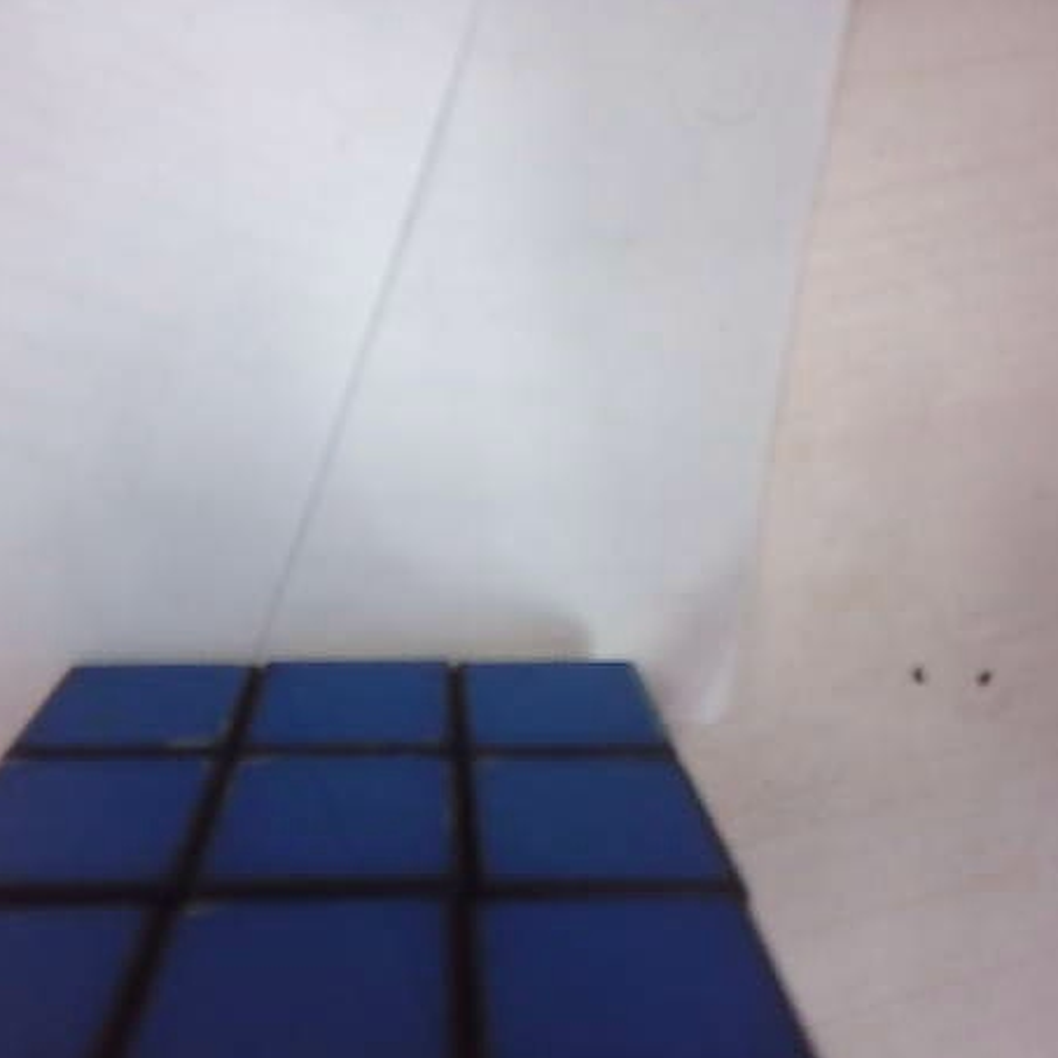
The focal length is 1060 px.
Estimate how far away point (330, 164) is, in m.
0.093
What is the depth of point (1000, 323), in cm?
10.7
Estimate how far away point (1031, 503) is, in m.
0.114
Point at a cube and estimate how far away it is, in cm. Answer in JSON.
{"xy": [286, 1005], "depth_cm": 6.4}
